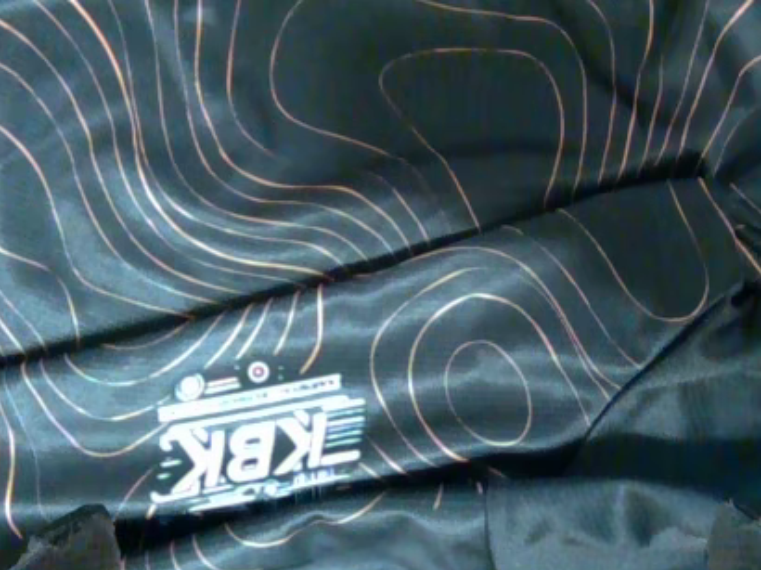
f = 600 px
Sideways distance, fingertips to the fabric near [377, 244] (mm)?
left by 11
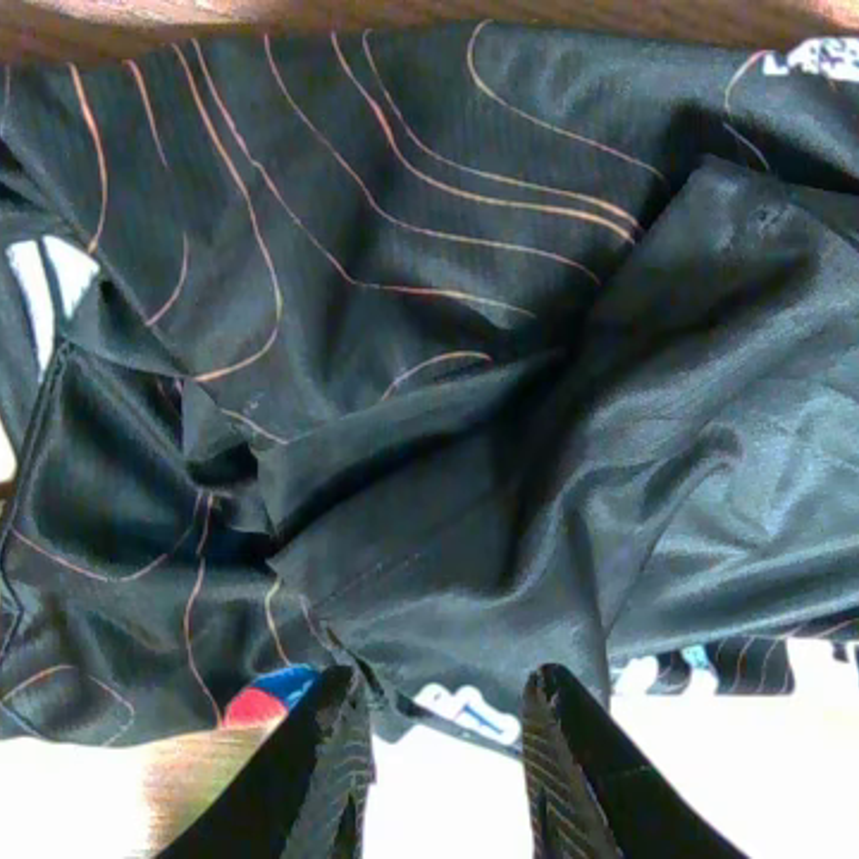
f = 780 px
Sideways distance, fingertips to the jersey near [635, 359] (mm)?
right by 41
